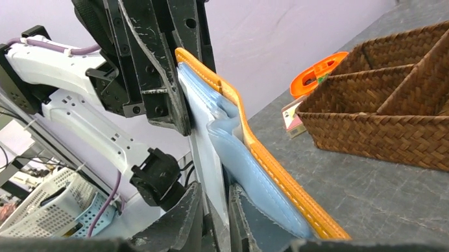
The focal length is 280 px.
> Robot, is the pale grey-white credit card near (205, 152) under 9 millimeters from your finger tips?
No
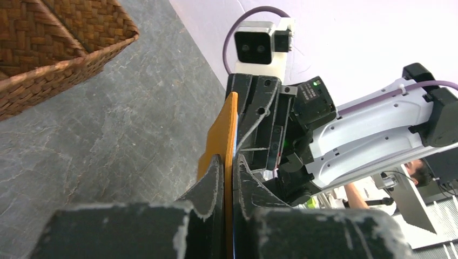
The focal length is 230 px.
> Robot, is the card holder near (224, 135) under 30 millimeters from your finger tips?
Yes
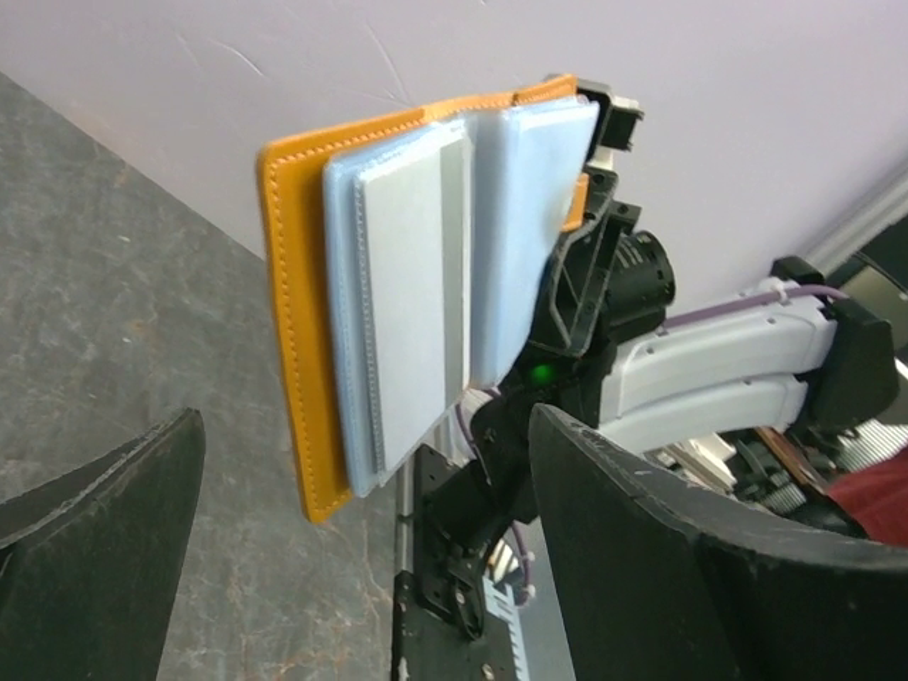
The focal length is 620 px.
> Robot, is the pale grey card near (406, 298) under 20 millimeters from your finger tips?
No
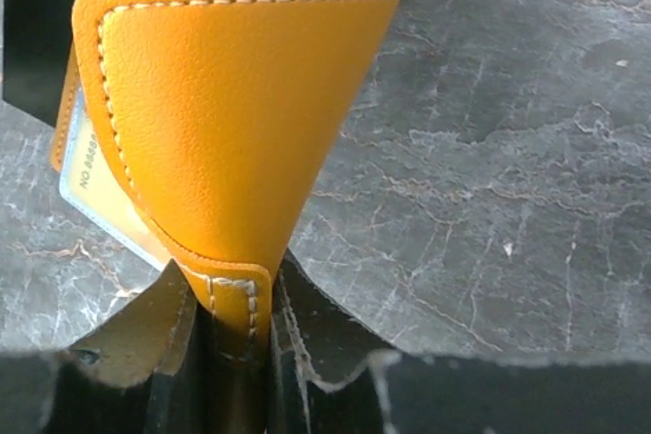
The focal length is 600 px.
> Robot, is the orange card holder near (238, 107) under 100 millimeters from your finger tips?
Yes
